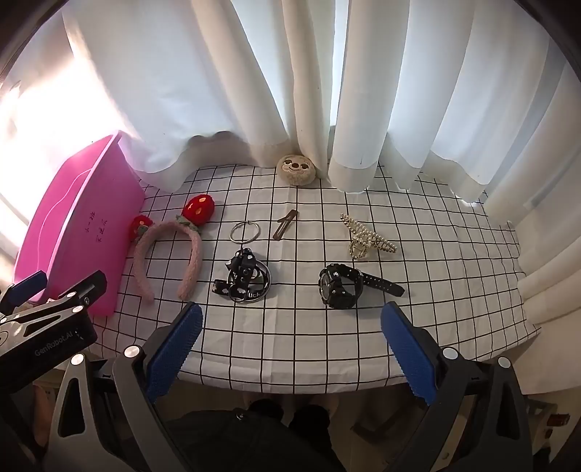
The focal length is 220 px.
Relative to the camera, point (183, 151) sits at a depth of 421 millimetres.
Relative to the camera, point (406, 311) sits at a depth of 319 millimetres.
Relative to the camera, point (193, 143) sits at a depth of 422 millimetres.
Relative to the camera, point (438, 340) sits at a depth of 290 millimetres.
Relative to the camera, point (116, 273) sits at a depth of 340 millimetres.
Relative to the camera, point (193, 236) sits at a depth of 363 millimetres.
